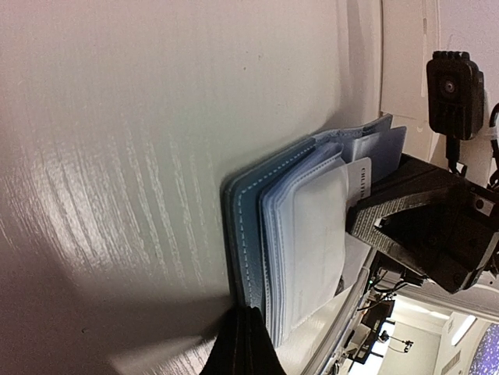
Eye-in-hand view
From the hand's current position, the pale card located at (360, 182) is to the right.
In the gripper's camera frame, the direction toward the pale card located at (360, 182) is up.
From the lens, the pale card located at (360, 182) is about 126mm away.
